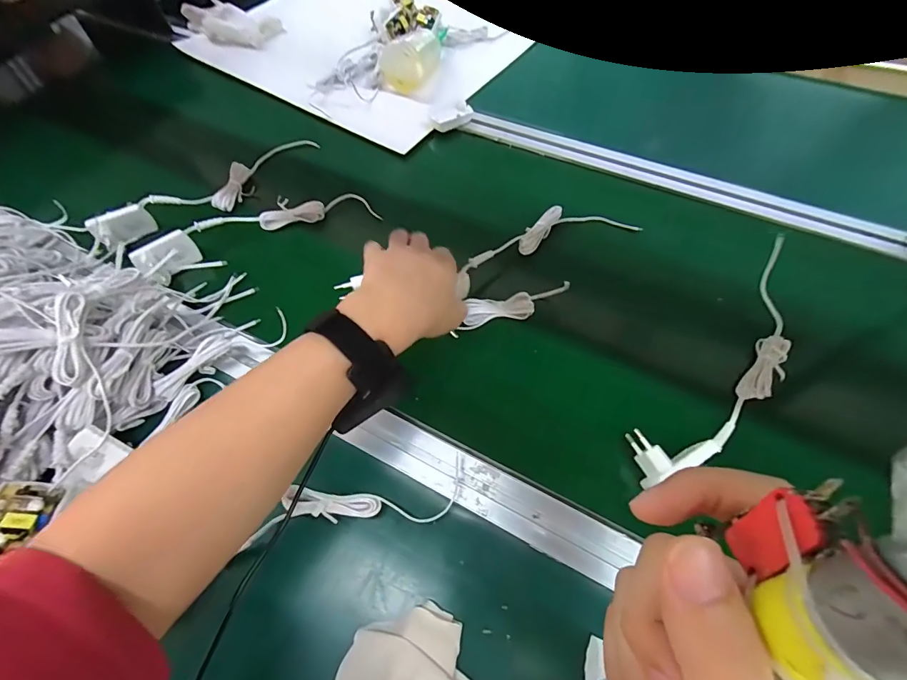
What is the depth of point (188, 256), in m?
0.460
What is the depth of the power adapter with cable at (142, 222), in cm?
51.1
